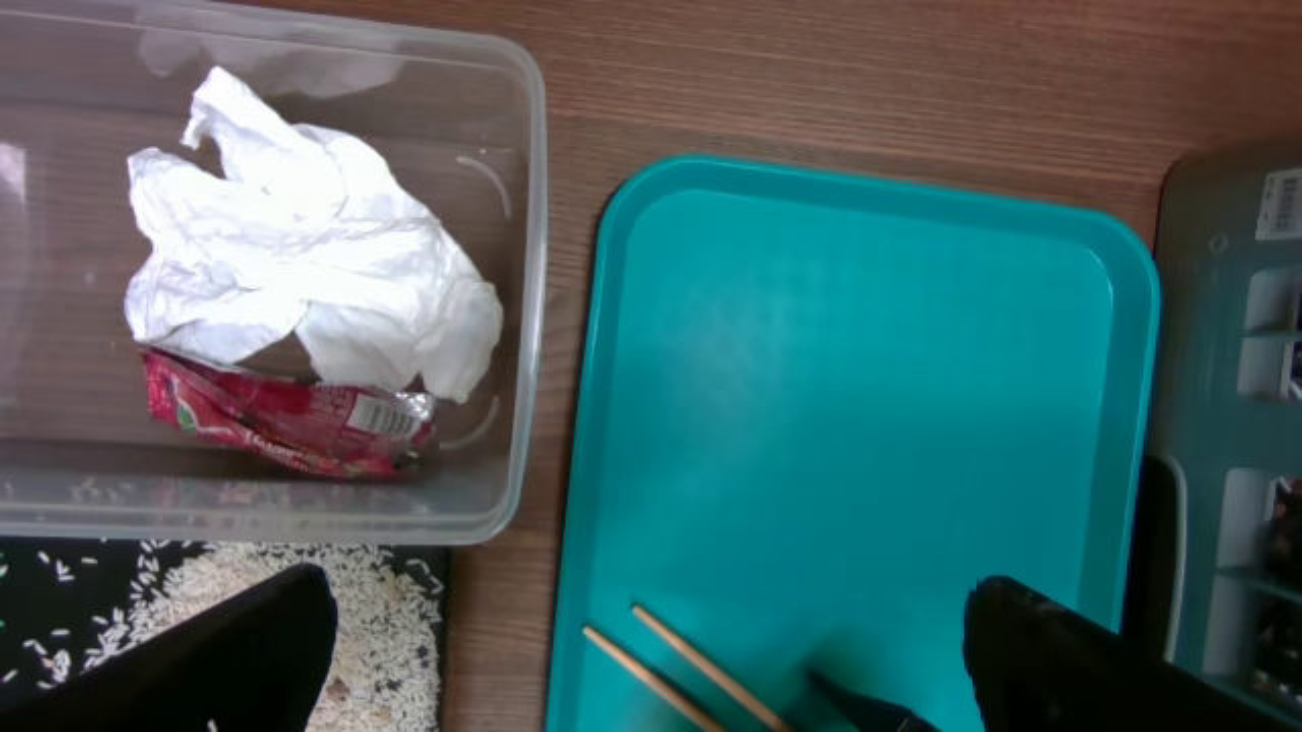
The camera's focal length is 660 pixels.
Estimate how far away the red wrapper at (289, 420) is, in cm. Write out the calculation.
Actual size ≈ 12.4 cm
Edge pixels: (150, 397), (423, 443)
Apparent size = √((423 - 150)² + (443 - 397)²) = 277 px
Depth = focal length × actual size / apparent size = 660 × 12.4 / 277 = 29.5 cm
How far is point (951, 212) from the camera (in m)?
0.349
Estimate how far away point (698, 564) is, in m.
0.346
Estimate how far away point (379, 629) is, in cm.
32.8
